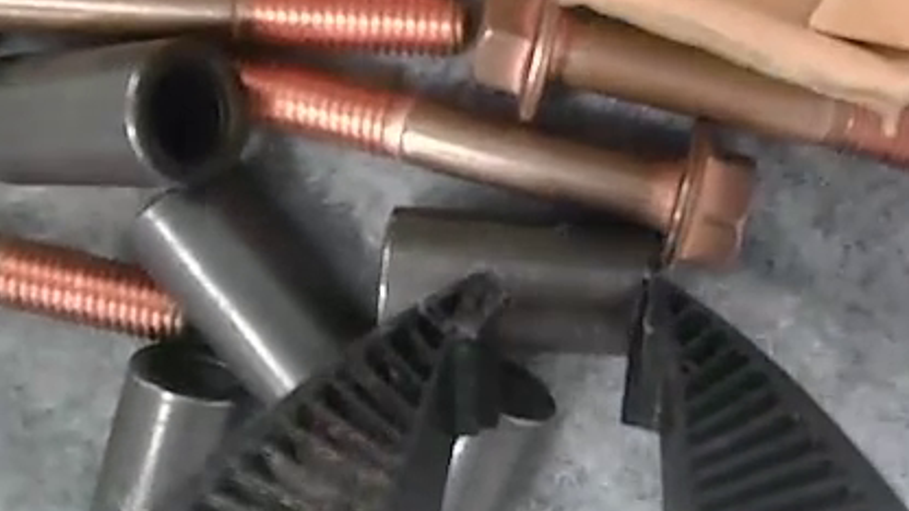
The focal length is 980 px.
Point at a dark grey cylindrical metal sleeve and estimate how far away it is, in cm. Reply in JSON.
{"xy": [145, 112], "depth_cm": 11.4}
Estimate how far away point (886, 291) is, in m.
0.14
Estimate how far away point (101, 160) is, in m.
0.11
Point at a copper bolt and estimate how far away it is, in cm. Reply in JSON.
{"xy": [538, 42], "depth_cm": 12.0}
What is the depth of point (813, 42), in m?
0.09
